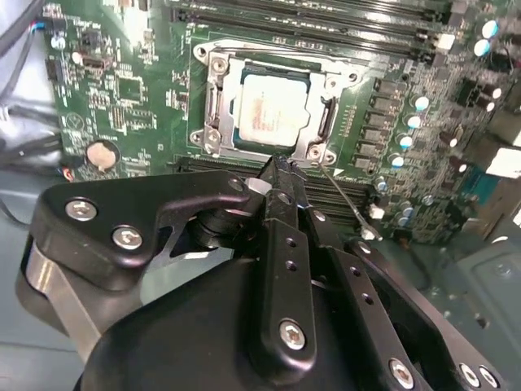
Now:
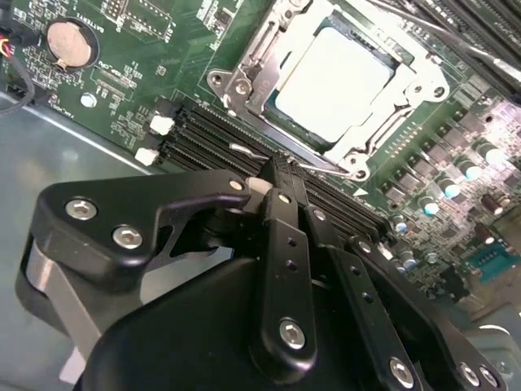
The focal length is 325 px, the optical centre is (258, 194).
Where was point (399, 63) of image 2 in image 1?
[309, 73]
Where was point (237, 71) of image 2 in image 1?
[205, 127]
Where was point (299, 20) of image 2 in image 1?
[227, 79]
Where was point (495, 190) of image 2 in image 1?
[446, 126]
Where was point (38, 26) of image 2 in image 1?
[81, 152]
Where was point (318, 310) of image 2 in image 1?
on the gripper
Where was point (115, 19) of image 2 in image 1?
[121, 129]
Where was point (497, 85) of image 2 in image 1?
[394, 54]
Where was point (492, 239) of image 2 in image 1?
[464, 165]
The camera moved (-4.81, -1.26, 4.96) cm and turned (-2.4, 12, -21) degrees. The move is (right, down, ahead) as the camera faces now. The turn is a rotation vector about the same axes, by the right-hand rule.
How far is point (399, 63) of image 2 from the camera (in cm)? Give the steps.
Same point in image 1: (309, 73)
Lens distortion: small
With the camera's turn undone = (309, 73) rotated by (2.4, -12, 21) degrees = (284, 75)
Shift in x = 284 - 399 = -115 px
Pixels from centre = 284 - 258 = 26 px
Depth = (focal length * move right - pixels from centre * move ahead) / shift = (325 * (-4.81) - 26 * 4.96) / (-115) = (-1563.25 - 128.96) / (-115) = -1692.21 / (-115) = 14.7 cm
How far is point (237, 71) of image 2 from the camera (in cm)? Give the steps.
Same point in image 1: (205, 127)
Lens distortion: small
With the camera's turn undone = (205, 127) rotated by (2.4, -12, 21) degrees = (165, 81)
Shift in x = 165 - 237 = -72 px
Pixels from centre = 165 - 258 = -93 px
Depth = (focal length * move right - pixels from centre * move ahead) / shift = (325 * (-4.81) - (-93) * 4.96) / (-72) = (-1563.25 - (-461.28)) / (-72) = -1101.97 / (-72) = 15.3 cm
